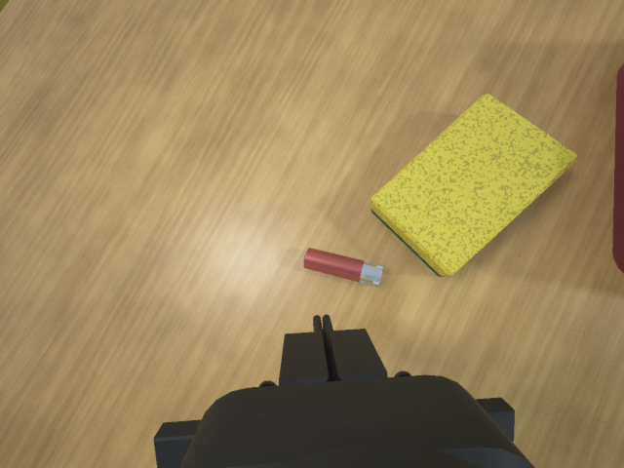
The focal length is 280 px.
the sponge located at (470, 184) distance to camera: 16.3 cm
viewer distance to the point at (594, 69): 18.7 cm
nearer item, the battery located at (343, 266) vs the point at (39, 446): the battery located at (343, 266)
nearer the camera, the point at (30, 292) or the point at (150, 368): the point at (150, 368)
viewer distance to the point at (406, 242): 17.9 cm
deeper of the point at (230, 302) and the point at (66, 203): the point at (66, 203)
